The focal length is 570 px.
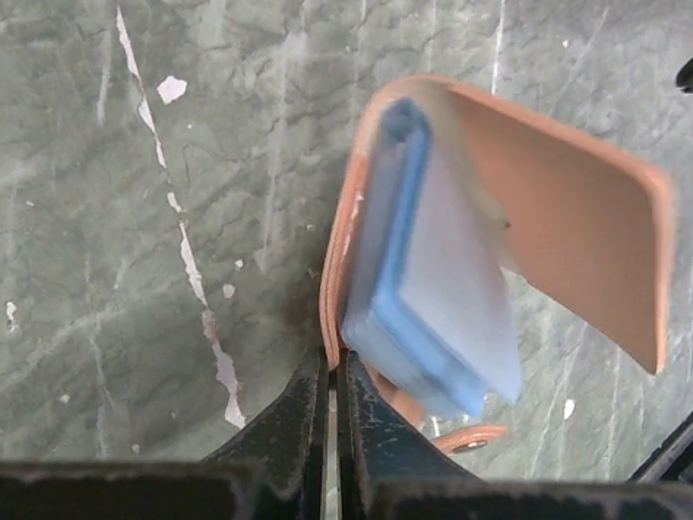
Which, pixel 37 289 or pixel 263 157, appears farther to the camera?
pixel 263 157

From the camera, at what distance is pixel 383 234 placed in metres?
0.140

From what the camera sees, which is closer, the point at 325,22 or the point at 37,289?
the point at 37,289

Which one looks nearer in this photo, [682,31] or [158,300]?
[158,300]

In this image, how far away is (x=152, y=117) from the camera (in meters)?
0.160

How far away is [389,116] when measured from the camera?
157mm

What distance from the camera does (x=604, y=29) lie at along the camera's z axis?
0.302 meters

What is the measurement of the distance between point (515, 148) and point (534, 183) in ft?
0.035

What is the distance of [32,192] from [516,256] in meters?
0.136

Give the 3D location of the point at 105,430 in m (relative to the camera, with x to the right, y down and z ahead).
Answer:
(-0.066, 0.047, 0.153)

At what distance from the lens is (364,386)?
0.374ft

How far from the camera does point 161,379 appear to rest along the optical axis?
16.2 cm

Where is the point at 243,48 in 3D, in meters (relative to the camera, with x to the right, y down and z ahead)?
(-0.031, -0.064, 0.176)

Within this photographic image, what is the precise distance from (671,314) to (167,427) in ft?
1.074

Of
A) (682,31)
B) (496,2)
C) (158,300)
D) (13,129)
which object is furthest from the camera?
(682,31)

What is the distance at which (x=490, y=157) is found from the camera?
151mm

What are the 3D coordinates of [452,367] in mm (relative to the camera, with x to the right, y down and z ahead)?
(28, 29, 153)

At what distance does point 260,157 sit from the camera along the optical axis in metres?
0.181

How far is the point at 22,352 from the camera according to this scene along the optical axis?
5.53 inches

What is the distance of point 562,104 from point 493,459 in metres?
0.172

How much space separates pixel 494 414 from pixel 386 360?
5.24 inches

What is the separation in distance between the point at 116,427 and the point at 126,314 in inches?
1.23

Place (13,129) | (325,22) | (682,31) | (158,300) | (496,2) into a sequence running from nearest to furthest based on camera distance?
(13,129), (158,300), (325,22), (496,2), (682,31)
